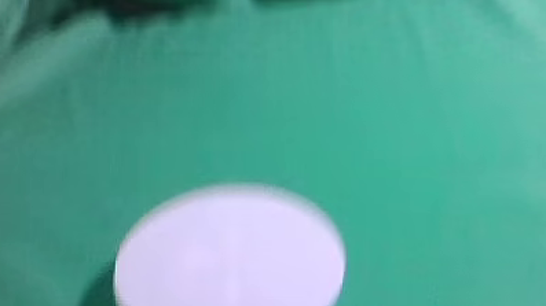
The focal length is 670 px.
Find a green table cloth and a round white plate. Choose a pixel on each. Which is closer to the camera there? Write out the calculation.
Green table cloth: pixel (493, 128), depth ≈ 45.5 cm
Round white plate: pixel (227, 272), depth ≈ 35.1 cm
Depths: 35.1 < 45.5
Answer: round white plate
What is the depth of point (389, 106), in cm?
49.4
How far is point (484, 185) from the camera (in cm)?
40.3
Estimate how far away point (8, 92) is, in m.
0.566
